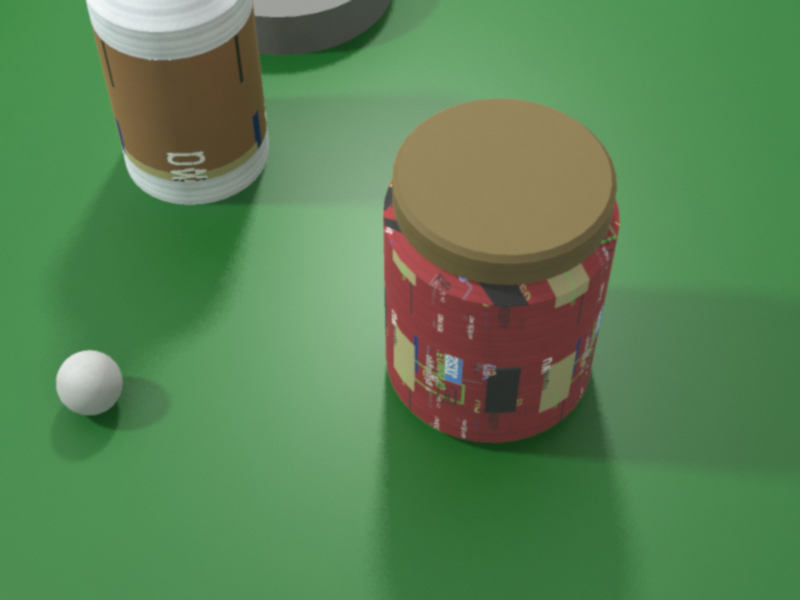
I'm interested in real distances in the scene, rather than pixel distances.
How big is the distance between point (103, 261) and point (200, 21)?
0.119 meters

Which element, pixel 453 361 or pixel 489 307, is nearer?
pixel 489 307

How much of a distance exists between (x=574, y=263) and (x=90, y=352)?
7.70 inches

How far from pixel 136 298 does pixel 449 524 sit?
168 millimetres

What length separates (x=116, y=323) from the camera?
1.774ft

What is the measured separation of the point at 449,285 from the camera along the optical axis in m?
0.432

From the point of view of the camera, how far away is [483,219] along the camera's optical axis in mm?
426

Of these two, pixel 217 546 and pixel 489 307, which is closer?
pixel 489 307

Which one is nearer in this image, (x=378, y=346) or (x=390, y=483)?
(x=390, y=483)

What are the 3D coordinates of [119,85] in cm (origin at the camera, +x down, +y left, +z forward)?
(-8.8, 11.6, 53.5)

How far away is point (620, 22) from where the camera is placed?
0.655 metres

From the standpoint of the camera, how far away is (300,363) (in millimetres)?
528

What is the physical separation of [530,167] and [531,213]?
2.1cm

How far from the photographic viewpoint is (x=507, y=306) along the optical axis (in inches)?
16.93

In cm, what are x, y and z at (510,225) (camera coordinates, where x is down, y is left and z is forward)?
(-2.4, -3.6, 42.5)

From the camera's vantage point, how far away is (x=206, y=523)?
48.4 cm

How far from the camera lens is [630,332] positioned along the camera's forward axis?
1.763 ft

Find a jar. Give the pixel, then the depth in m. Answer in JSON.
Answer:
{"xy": [496, 266], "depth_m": 0.419}
